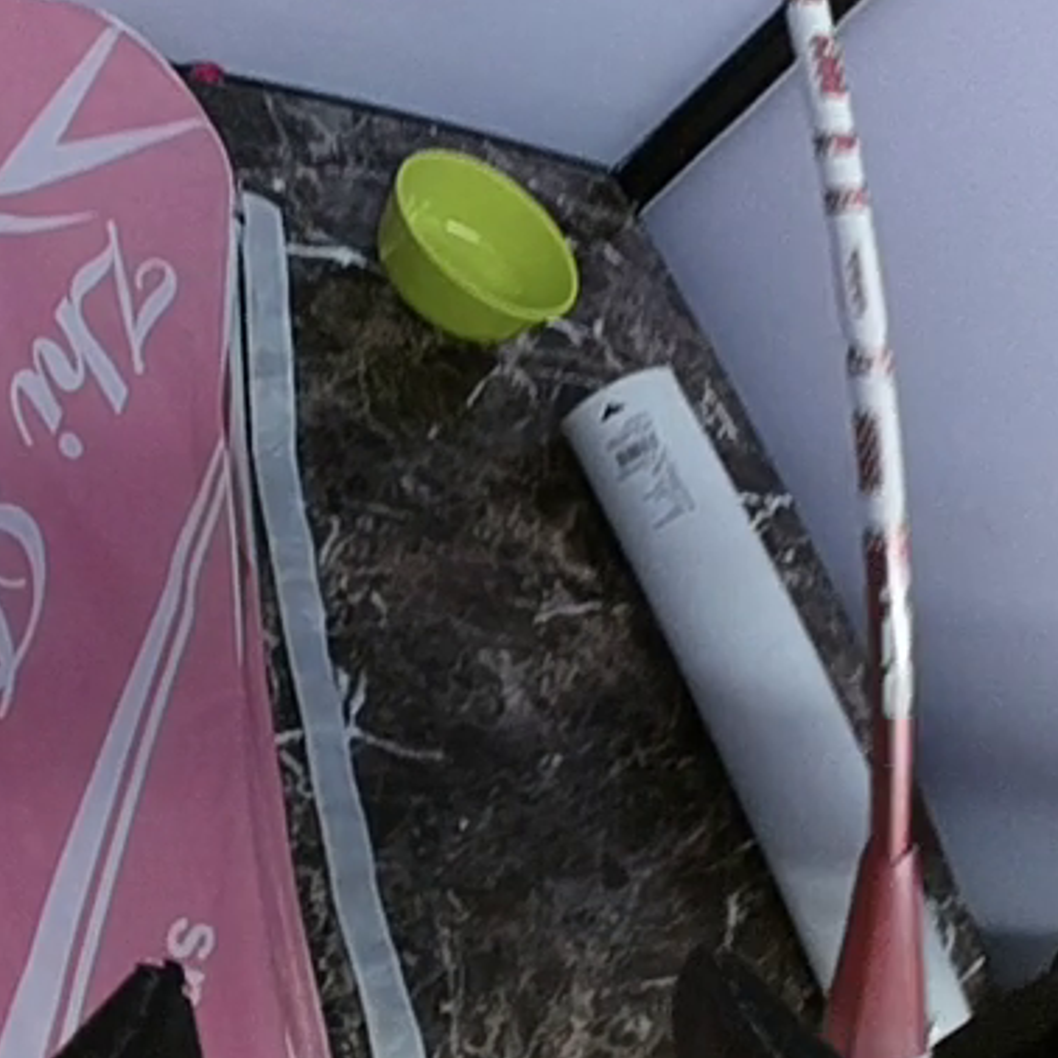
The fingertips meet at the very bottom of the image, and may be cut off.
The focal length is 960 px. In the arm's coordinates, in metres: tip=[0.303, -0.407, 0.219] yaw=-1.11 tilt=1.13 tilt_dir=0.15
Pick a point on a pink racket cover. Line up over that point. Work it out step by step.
Pink racket cover: pixel (9, 572)
Going straight down, the gripper lands at: (52, 1037)
Error right in the picture: about -0.038 m
Error up in the picture: about 0.143 m
Picture right, in the arm's axes = (cos(yaw), sin(yaw)) = (cos(-1.11), sin(-1.11)) = (0.445, -0.896)
Picture up, in the arm's axes = (-sin(yaw), cos(yaw)) = (0.896, 0.445)
Move = error right * picture right + error up * picture up = -0.038 * (0.445, -0.896) + 0.143 * (0.896, 0.445) = (0.111, 0.098) m
Target = tip + move = (0.303, -0.407) + (0.111, 0.098) = (0.414, -0.309) m
Length of the move = sqrt(0.111^2 + 0.098^2) = 0.148 m
Lined up before moving (within 0.02 m)? 0.148 >= 0.02, so no
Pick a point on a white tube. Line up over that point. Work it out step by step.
White tube: pixel (712, 586)
Going straight down, the gripper lands at: (52, 1037)
Error right in the picture: about 0.261 m
Error up in the picture: about 0.209 m
Picture right, in the arm's axes = (cos(yaw), sin(yaw)) = (cos(-1.11), sin(-1.11)) = (0.445, -0.896)
Picture up, in the arm's axes = (-sin(yaw), cos(yaw)) = (0.896, 0.445)
Move = error right * picture right + error up * picture up = 0.261 * (0.445, -0.896) + 0.209 * (0.896, 0.445) = (0.303, -0.141) m
Target = tip + move = (0.303, -0.407) + (0.303, -0.141) = (0.606, -0.548) m
Length of the move = sqrt(0.303^2 + (-0.141)^2) = 0.334 m
Lined up before moving (within 0.02 m)? 0.334 >= 0.02, so no
